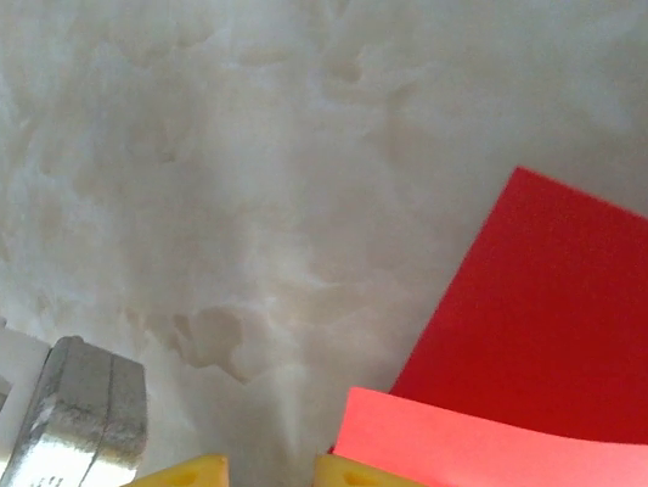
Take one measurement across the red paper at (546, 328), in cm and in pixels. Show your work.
Real span ≈ 5.3 cm
Edges: (522, 427), (580, 193)
Span in the image = √((580 − 522)² + (427 − 193)²) = 241 px
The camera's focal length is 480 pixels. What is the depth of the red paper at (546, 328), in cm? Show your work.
Depth = focal length × real span / span in the image = 480 × 5.3 / 241 = 10.6 cm
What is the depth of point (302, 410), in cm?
16.5
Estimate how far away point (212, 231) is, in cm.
18.6
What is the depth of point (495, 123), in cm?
11.7
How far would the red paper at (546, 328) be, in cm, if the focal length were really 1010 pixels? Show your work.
Depth = focal length × real span / span in the image = 1010 × 5.3 / 241 = 22.2 cm
